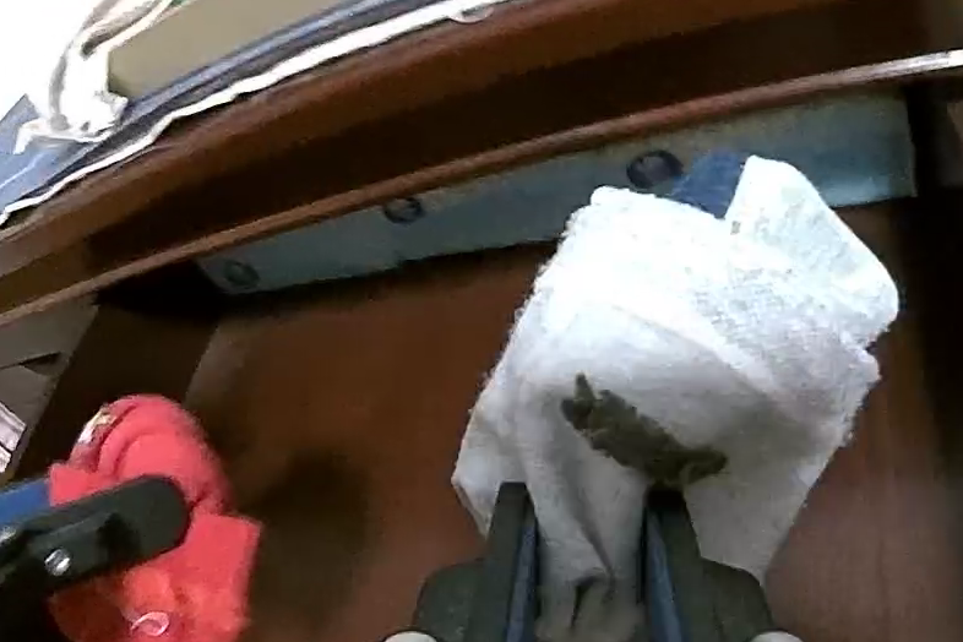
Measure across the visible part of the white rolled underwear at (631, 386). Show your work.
Actual size ~ 5.2 cm
Opposite edges: (515, 322), (812, 487)
Apparent size = sqrt((812 - 515)**2 + (487 - 322)**2) = 340 px
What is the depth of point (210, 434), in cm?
34.8
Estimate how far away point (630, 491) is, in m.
0.103
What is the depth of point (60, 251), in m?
0.310
